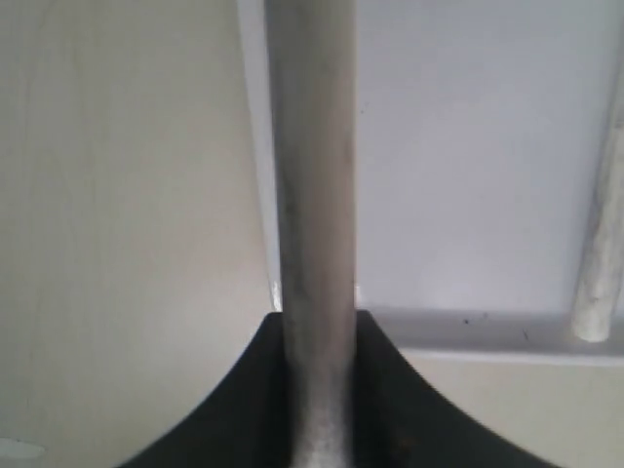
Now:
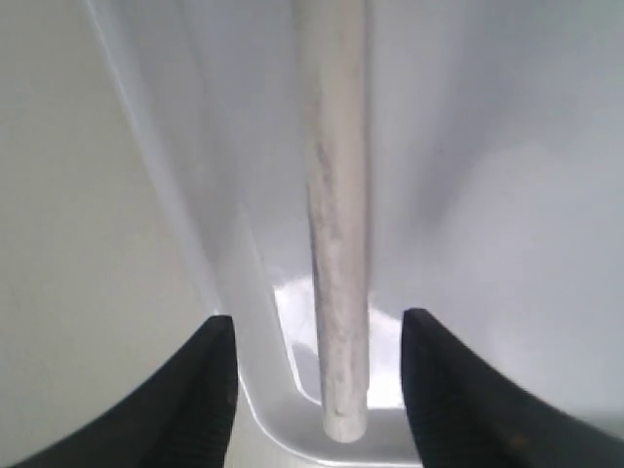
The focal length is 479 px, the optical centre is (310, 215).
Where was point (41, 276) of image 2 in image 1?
[121, 172]
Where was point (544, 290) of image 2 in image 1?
[502, 209]
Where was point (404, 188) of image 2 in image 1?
[417, 122]
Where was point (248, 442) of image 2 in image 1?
hidden
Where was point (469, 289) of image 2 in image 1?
[451, 205]
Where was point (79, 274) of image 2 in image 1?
[154, 173]
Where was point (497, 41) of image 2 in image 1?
[492, 23]
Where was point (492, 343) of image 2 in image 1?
[461, 251]
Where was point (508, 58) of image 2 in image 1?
[497, 35]
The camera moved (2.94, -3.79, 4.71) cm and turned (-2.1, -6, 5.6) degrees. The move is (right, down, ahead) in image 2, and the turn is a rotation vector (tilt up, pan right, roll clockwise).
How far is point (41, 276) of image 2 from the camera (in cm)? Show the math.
In image 1: (121, 172)
Lens distortion: small
Without the rotation = (121, 172) rotated by (2.1, 6, -5.6) degrees = (172, 172)
Disparity in x = 172 - 41 = 131 px
Pixels from centre = 172 - 310 = -138 px
Depth = (focal length · move right - pixels from centre · move ahead) / disparity = (479 · 2.94 - (-138) · 4.71) / 131 = (1408.26 - (-649.98)) / 131 = 2058.24 / 131 = 15.7 cm
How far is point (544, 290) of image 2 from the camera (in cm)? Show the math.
In image 1: (502, 209)
Lens distortion: small
Without the rotation = (502, 209) rotated by (2.1, 6, -5.6) degrees = (561, 168)
Disparity in y = 168 - 290 = -122 px
Pixels from centre = 168 - 215 = -47 px
Depth = (focal length · move down - pixels from centre · move ahead) / disparity = (479 · (-3.79) - (-47) · 4.71) / (-122) = (-1815.41 - (-221.37)) / (-122) = -1594.04 / (-122) = 13.1 cm
